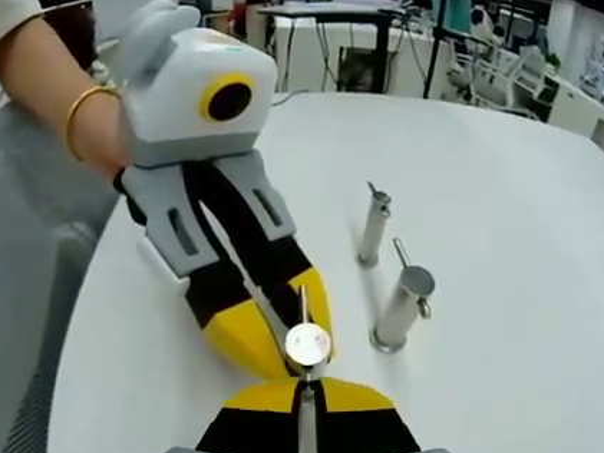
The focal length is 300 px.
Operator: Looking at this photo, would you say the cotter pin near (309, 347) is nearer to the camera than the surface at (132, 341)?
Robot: Yes
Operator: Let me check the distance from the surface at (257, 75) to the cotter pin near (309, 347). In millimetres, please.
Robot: 121
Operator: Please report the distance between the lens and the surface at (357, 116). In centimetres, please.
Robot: 45
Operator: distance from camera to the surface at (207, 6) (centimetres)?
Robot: 428
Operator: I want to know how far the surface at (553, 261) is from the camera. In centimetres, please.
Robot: 24
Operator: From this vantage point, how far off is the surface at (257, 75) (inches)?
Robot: 5
